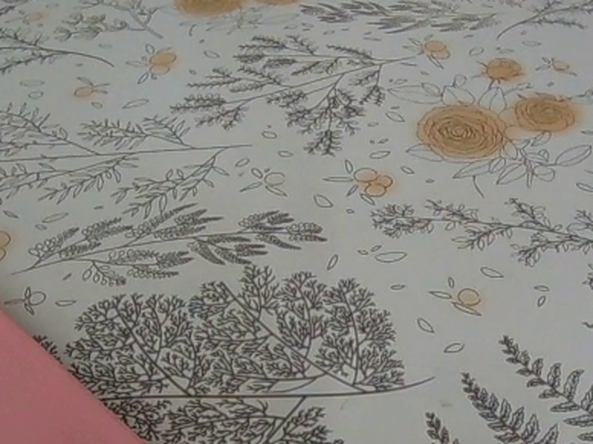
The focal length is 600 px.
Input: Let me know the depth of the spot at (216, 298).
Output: That's 20.8cm.
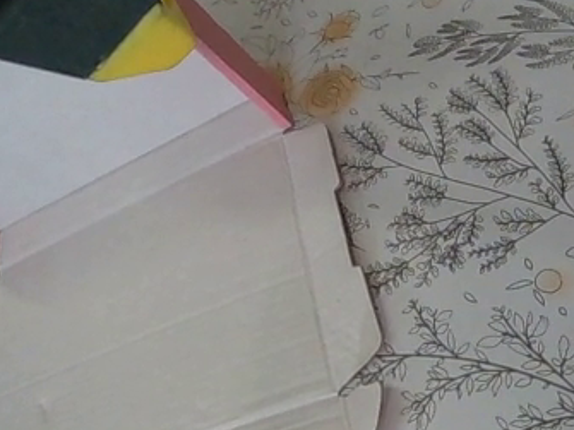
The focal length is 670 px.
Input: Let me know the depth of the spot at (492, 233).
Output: That's 25.0cm.
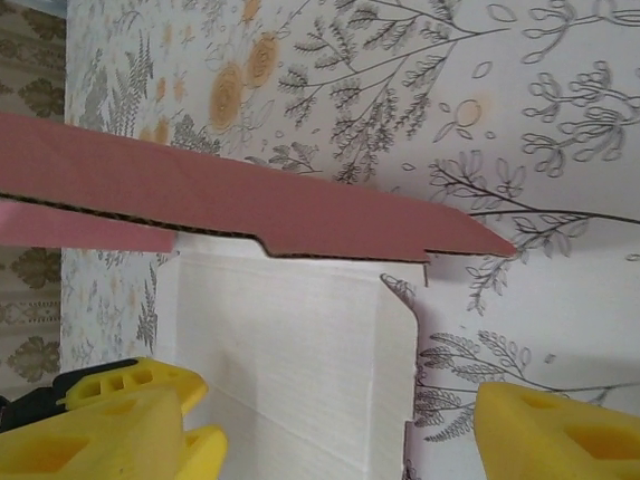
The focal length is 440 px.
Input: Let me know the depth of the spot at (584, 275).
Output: That's 11.3cm.
